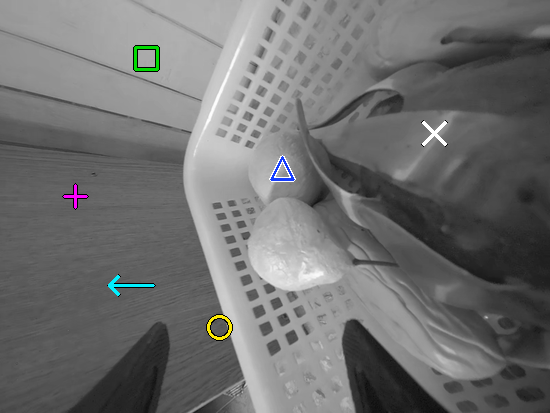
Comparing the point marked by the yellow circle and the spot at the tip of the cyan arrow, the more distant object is the point marked by the yellow circle.
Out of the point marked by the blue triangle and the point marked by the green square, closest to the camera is the point marked by the blue triangle.
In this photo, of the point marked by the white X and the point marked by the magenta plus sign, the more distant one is the point marked by the magenta plus sign.
